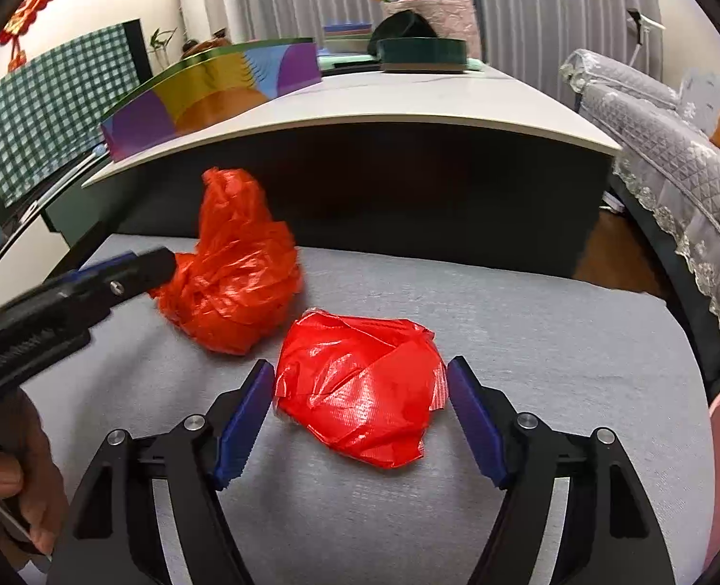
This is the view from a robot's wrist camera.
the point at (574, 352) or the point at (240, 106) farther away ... the point at (240, 106)
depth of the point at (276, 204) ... 20.1 centimetres
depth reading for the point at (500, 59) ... 123.5 centimetres
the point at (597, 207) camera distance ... 13.0 centimetres
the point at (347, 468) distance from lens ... 11.5 centimetres
